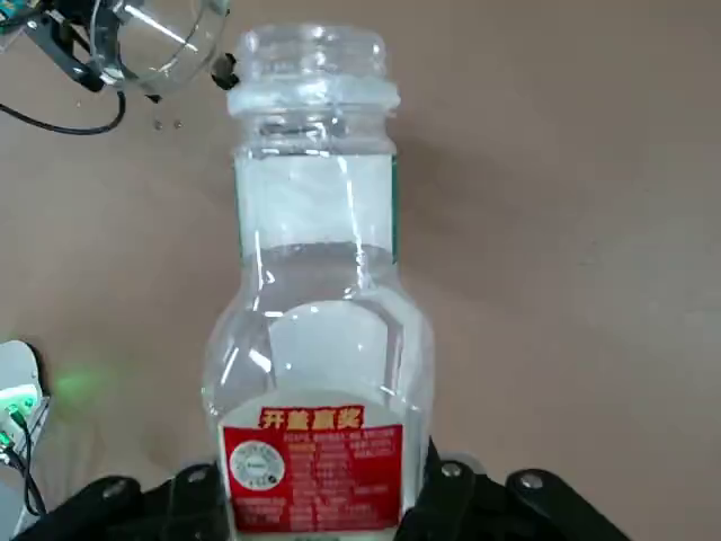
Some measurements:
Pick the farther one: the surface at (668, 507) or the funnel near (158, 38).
Looks like the surface at (668, 507).
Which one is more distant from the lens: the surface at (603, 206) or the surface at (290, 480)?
The surface at (603, 206), it's more distant.
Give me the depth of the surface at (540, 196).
21.5in from the camera.
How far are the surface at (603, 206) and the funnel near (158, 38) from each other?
approx 19.4in
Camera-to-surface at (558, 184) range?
Looks like 21.3in.
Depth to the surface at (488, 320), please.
22.0in or so.
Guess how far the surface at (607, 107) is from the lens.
Maybe 20.8in.
